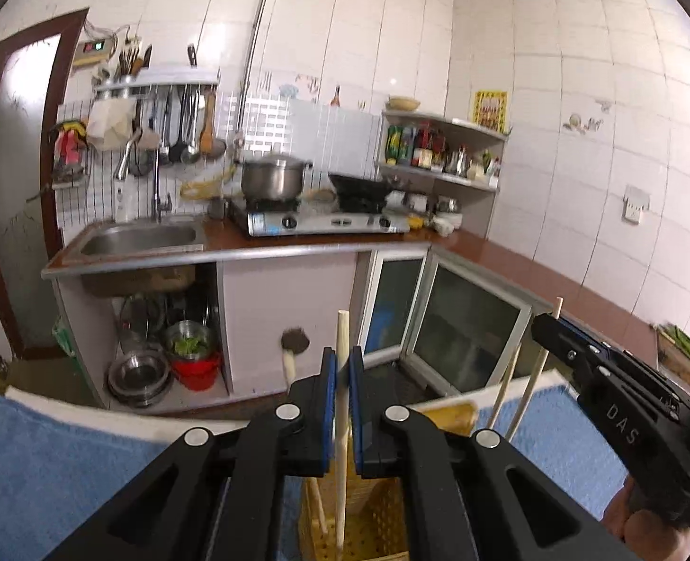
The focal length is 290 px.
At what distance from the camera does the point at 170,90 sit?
887 millimetres

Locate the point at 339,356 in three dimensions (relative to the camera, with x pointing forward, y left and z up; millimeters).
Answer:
(122, 2, -32)

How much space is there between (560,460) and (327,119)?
1.638 m

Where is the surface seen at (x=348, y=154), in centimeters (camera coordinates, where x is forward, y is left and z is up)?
(154.6, -2.0, 71.2)

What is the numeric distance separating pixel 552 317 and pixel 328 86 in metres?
1.586

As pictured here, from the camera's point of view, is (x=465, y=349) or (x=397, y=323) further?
(x=397, y=323)

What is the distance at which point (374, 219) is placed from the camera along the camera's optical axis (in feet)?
3.886

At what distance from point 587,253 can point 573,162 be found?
47.3 centimetres

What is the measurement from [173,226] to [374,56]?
4.685ft

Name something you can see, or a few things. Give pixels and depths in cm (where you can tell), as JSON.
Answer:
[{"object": "blue towel", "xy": [81, 466]}, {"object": "pale wooden chopstick", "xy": [340, 438], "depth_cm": 11.6}, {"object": "yellow perforated utensil holder", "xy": [375, 528], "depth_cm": 21.5}, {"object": "sink", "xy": [143, 239], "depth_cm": 87.3}, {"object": "gas stove", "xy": [323, 220], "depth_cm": 106.0}]

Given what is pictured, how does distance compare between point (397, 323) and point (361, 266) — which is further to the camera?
point (397, 323)

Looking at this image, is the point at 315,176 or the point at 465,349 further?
the point at 315,176

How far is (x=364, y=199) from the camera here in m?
1.253

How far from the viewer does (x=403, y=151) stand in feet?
5.123

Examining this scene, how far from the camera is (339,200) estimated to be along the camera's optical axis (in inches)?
50.95

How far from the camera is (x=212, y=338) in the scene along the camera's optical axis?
43.25 inches

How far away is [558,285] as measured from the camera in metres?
1.041

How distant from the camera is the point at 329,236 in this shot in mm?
1077
